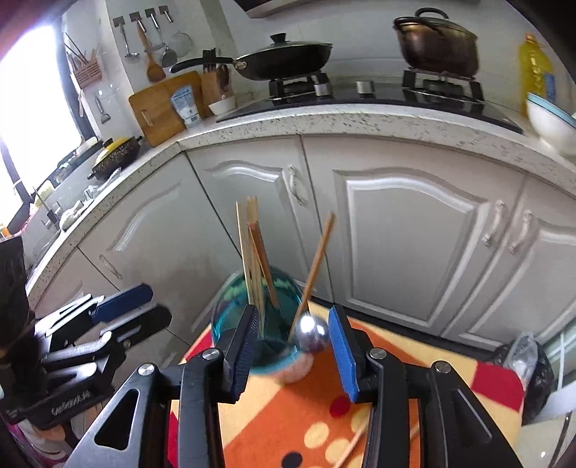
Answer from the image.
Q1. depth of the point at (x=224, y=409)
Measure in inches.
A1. 10.9

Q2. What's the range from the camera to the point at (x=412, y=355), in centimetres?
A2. 26.7

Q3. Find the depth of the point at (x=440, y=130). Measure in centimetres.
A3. 22.9

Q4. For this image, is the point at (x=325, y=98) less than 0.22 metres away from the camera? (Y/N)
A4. N

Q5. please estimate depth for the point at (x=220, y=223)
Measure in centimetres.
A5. 85.8

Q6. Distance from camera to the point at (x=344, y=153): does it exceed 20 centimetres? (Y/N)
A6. Y

